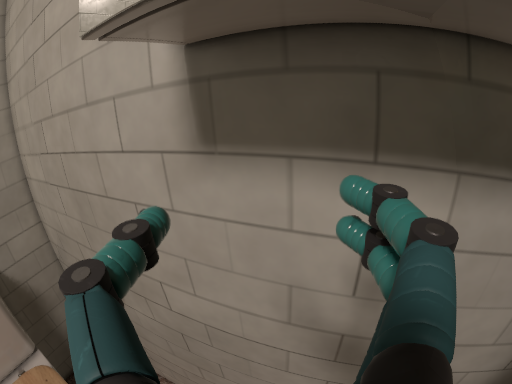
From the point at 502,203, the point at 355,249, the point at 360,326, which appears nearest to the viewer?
the point at 355,249

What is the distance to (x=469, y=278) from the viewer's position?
0.816 feet

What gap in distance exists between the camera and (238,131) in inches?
12.09

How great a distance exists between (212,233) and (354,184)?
0.31 metres

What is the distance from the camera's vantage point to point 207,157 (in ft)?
1.12

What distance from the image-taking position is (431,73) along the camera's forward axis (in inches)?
7.63

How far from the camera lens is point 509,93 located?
0.16 metres

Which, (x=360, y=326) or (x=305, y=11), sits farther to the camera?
(x=360, y=326)

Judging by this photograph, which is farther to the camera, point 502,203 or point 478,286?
point 478,286

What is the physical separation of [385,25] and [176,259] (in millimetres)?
489

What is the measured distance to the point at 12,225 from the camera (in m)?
0.70

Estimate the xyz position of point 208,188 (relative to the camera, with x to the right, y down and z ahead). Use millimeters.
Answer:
(-68, -5, 361)

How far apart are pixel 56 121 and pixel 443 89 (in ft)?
2.45

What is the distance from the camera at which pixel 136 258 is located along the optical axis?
0.303ft

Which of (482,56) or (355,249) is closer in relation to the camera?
(355,249)

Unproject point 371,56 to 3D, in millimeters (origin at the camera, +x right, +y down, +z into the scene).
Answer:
(116, -136, 214)

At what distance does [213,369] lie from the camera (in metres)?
0.65

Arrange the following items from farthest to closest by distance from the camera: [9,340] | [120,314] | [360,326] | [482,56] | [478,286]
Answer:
1. [9,340]
2. [360,326]
3. [478,286]
4. [482,56]
5. [120,314]

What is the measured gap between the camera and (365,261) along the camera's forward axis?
11.1 centimetres

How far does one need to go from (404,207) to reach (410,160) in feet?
0.64

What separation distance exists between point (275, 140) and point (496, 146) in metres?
0.26

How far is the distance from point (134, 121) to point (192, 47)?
0.16 metres

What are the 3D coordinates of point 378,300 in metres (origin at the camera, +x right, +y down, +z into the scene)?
(0.178, 0.158, 0.320)
